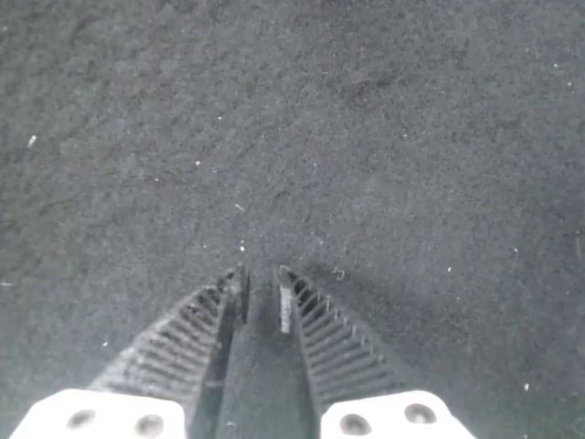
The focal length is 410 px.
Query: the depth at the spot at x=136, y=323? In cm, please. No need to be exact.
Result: 14 cm from the camera.
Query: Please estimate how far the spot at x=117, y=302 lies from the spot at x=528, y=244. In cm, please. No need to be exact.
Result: About 14 cm.
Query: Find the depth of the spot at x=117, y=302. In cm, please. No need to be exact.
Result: Roughly 14 cm.
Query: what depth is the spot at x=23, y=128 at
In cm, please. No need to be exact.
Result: It's about 14 cm away.
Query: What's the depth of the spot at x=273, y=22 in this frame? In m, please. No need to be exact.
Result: 0.15 m or so.
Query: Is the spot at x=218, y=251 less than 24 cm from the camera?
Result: Yes
